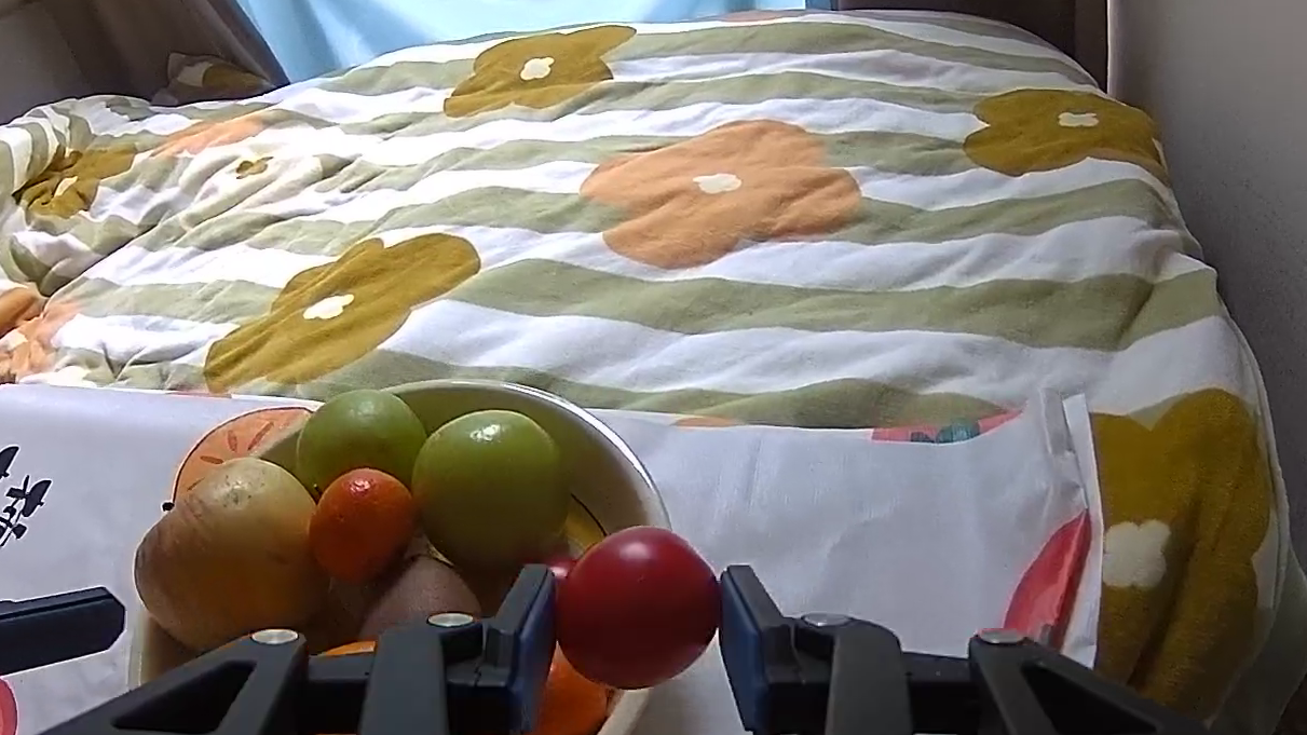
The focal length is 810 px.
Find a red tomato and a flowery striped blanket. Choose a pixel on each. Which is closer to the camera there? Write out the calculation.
Red tomato: pixel (640, 604), depth: about 13.2 cm
Flowery striped blanket: pixel (814, 219), depth: about 74.0 cm
Comparison: 13.2 < 74.0
Closer to the camera: red tomato
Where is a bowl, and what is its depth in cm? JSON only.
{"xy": [616, 492], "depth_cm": 27.2}
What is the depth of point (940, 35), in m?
1.013
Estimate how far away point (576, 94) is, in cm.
103.2
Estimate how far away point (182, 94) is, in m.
1.543
